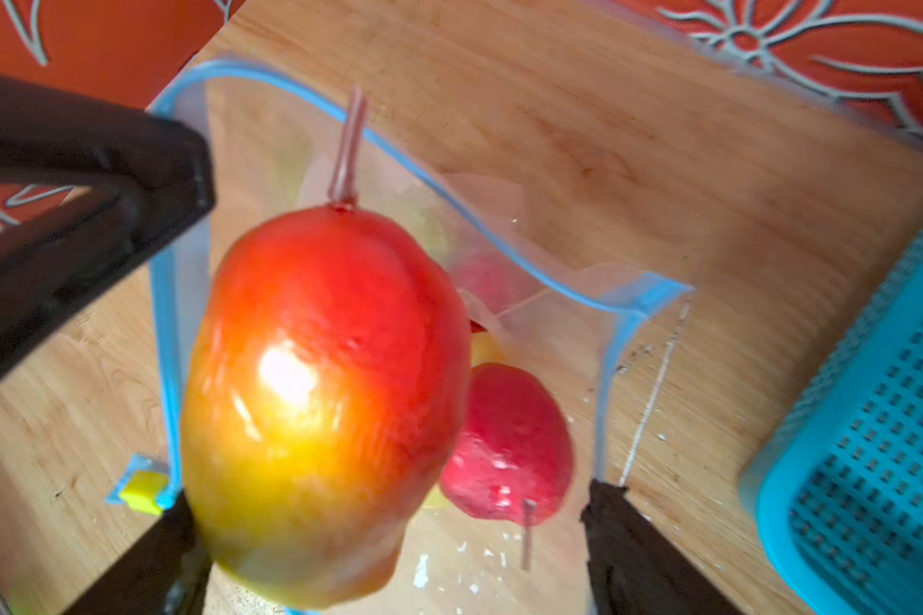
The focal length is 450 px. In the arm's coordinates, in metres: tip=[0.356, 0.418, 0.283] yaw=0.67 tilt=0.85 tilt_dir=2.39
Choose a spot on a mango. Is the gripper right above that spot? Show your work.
Mango: at (324, 401)
Where the gripper would land: (394, 507)
Offset right in the image ≈ -0.003 m
Offset up in the image ≈ 0.017 m
Image right, in the arm's axes = (cos(yaw), sin(yaw)) = (cos(0.67), sin(0.67)) = (0.784, 0.621)
Image up, in the arm's axes = (-sin(yaw), cos(yaw)) = (-0.621, 0.784)
Move = offset right * image right + offset up * image up = -0.003 * (0.784, 0.621) + 0.017 * (-0.621, 0.784) = (-0.013, 0.011) m
New position = tip + move = (0.356, 0.418) + (-0.013, 0.011) = (0.343, 0.429) m
Distance to move = sqrt((-0.013)^2 + 0.011^2) = 0.017 m
Lined up (within 0.02 m)? 0.017 < 0.02, so yes
